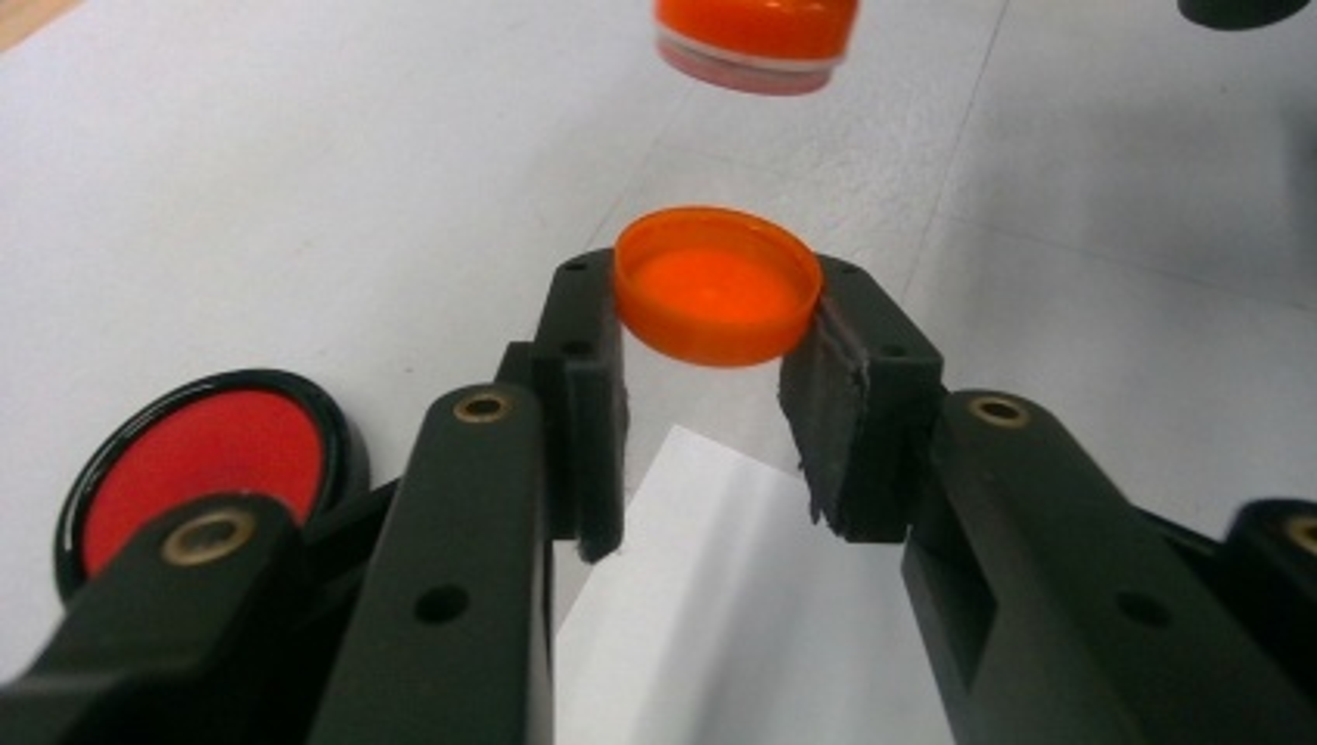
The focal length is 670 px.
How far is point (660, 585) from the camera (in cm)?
14.8
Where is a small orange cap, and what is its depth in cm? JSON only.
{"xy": [719, 287], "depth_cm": 10.5}
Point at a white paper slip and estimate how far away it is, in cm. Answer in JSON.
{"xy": [684, 622], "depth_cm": 14.3}
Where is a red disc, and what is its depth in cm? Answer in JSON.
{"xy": [200, 457], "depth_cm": 16.1}
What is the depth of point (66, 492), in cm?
17.2
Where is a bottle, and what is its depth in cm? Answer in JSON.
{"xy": [756, 38], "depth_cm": 8.2}
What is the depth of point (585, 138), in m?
0.23
